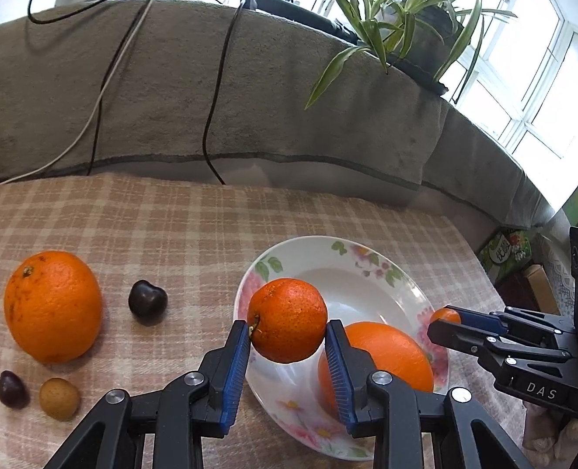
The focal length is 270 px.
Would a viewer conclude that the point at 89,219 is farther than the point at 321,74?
No

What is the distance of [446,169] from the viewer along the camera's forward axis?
1.322 feet

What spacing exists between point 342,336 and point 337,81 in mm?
275

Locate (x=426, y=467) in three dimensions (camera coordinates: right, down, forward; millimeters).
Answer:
(110, 179, 130)

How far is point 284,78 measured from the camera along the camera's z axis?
0.253 metres

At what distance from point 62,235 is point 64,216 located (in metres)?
0.025

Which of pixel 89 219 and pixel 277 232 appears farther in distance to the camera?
pixel 277 232

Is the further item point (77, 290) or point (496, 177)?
point (496, 177)

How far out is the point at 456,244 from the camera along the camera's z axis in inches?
15.91

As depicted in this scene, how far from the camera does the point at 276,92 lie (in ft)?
0.863

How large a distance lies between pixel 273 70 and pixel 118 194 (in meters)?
0.202

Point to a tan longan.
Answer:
(59,398)

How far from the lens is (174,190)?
264 mm

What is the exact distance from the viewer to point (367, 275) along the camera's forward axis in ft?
0.769

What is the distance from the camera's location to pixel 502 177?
17.78 inches

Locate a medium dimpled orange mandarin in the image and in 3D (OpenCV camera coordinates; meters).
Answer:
[287,320], at (0.000, 0.035, 0.107)

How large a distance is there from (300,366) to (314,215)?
7.33 inches

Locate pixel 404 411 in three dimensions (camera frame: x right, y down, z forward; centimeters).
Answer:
(3.2, 4.8, 5.7)

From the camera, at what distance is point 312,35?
222 millimetres
